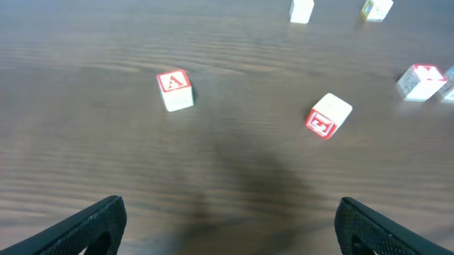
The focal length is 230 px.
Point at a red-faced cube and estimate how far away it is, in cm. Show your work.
Location: (423, 80)
Endpoints: (408, 70), (432, 94)
Apparent size = sqrt((432 - 408)^2 + (94 - 70)^2) = 34 px
True size: about 4.1 cm
Distance = focal length * true size / apparent size = 230 * 4.1 / 34 = 27.7 cm
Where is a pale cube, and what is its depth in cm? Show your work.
Location: (299, 10)
Endpoints: (290, 10), (311, 12)
Apparent size = sqrt((311 - 290)^2 + (12 - 10)^2) = 21 px
True size: about 3.3 cm
Distance = focal length * true size / apparent size = 230 * 3.3 / 21 = 36.1 cm
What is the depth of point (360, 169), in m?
0.226
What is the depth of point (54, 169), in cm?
21.1
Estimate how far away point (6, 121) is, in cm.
24.0
